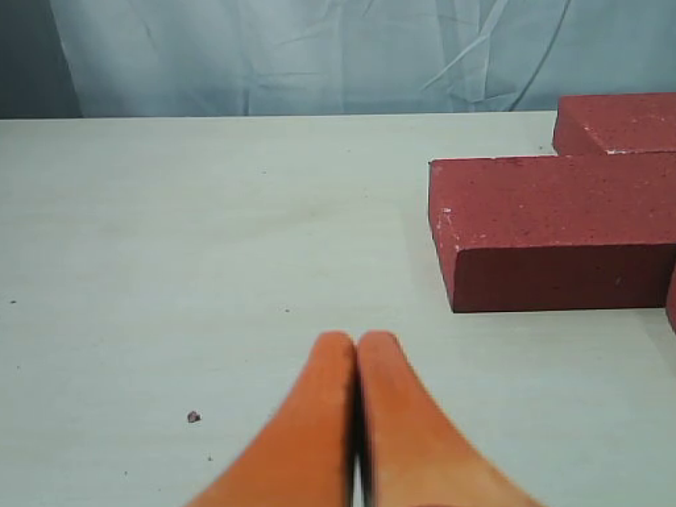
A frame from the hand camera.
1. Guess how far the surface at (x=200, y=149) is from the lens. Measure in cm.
62.2cm
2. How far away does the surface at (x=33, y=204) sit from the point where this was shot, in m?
0.544m
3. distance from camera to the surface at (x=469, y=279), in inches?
15.6in
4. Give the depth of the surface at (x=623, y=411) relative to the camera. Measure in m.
0.343m
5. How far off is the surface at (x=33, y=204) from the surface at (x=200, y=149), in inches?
6.1in
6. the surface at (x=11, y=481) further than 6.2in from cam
Yes
